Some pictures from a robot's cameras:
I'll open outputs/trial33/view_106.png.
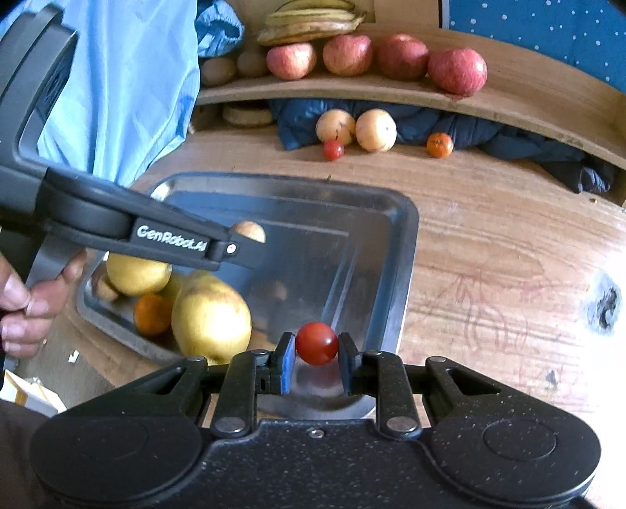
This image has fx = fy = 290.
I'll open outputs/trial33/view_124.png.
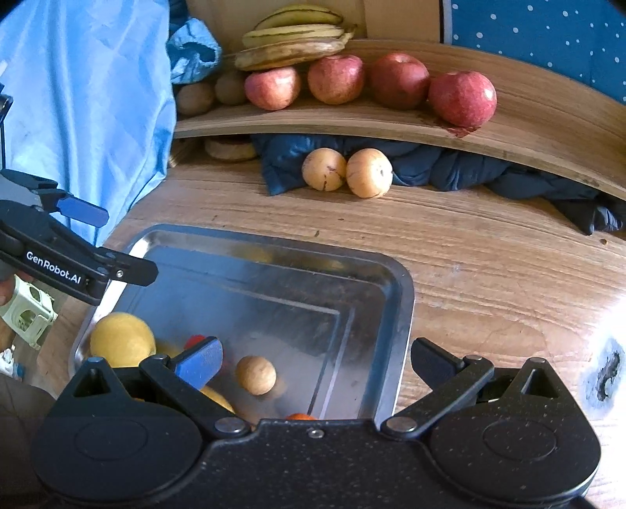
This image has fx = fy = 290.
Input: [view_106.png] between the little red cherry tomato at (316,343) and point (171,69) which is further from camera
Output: Point (171,69)
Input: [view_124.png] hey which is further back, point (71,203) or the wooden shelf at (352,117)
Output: The wooden shelf at (352,117)
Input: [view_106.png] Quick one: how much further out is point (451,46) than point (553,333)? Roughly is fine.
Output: 107mm
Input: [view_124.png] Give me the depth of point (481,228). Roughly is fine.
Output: 258mm
